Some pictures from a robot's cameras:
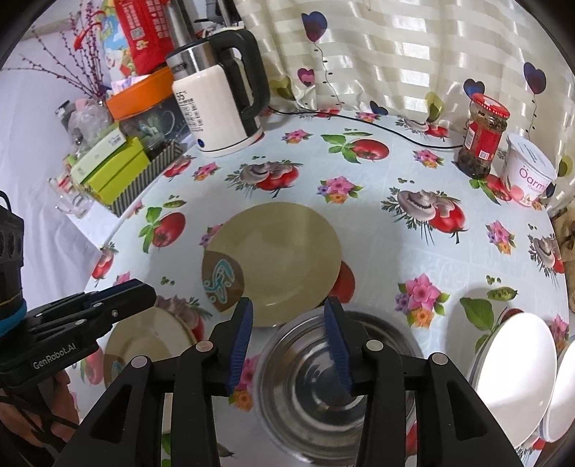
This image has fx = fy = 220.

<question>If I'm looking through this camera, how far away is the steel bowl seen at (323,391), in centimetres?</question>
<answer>15.5</answer>
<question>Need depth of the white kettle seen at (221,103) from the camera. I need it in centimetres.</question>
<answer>33.2</answer>
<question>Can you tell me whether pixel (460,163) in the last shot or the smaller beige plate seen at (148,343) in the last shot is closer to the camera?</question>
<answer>smaller beige plate seen at (148,343) in the last shot</answer>
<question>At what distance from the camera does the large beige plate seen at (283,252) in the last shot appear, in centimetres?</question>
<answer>24.4</answer>
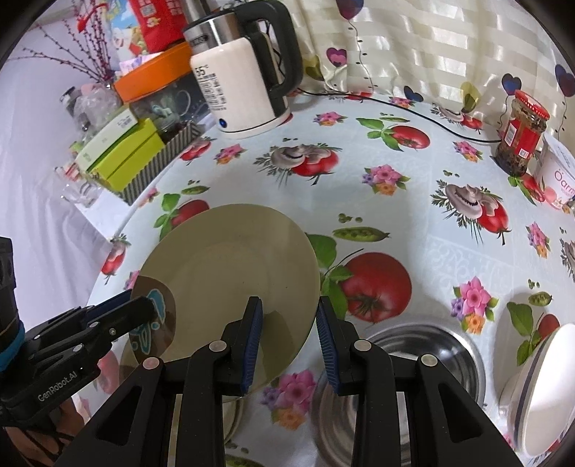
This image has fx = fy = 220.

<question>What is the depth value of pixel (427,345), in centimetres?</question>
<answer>11.8</answer>
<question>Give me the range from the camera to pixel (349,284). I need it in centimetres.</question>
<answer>19.1</answer>
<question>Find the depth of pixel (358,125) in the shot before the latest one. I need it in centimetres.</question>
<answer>39.8</answer>
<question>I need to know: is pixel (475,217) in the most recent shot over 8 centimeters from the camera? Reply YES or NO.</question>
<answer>YES</answer>
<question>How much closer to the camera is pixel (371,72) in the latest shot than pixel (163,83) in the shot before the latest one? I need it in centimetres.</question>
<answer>5.0</answer>
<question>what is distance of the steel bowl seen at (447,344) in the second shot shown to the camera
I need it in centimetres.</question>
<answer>11.0</answer>
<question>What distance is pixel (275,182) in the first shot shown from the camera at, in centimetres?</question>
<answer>32.5</answer>
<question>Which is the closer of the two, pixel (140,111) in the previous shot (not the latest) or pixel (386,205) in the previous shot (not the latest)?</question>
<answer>pixel (386,205) in the previous shot (not the latest)</answer>
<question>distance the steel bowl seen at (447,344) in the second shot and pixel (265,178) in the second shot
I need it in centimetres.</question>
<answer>27.3</answer>
